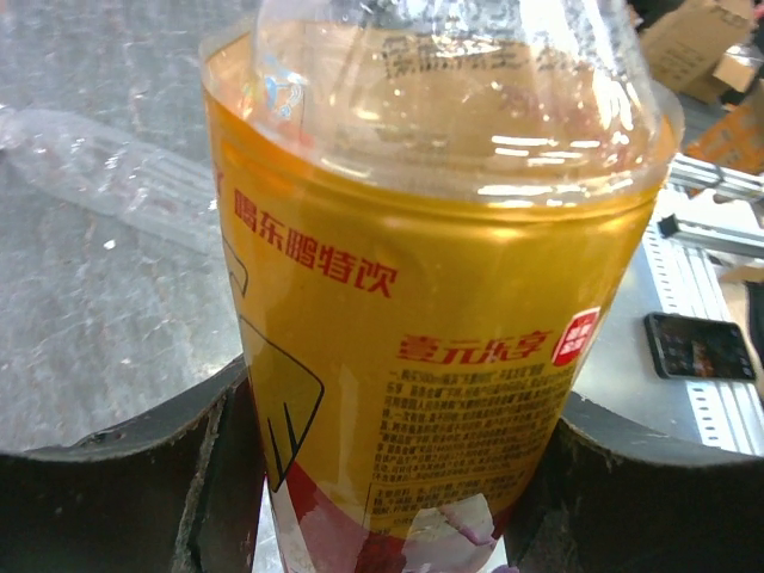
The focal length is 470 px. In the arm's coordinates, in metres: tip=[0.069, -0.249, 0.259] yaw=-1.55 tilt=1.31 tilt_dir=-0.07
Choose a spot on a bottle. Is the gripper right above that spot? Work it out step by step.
Bottle: at (442, 170)
Where the gripper would land: (382, 349)
Offset right in the picture ≈ -0.025 m (measured in the arm's xy plane; from this camera angle, the point appears right of the landing spot)
Offset up in the picture ≈ -0.010 m (measured in the arm's xy plane; from this camera angle, the point appears above the landing spot)
Picture right, in the arm's axes = (cos(yaw), sin(yaw)) = (cos(-1.55), sin(-1.55)) = (0.021, -1.000)
Picture up, in the arm's axes = (-sin(yaw), cos(yaw)) = (1.000, 0.021)
Move = offset right · picture right + offset up · picture up = -0.025 · (0.021, -1.000) + (-0.010) · (1.000, 0.021) = (-0.011, 0.025) m
Target = tip + move = (0.069, -0.249) + (-0.011, 0.025) = (0.058, -0.224) m
Length of the move = √((-0.011)² + 0.025²) = 0.027 m
Lined up (within 0.02 m)? 0.027 ≥ 0.02, so no
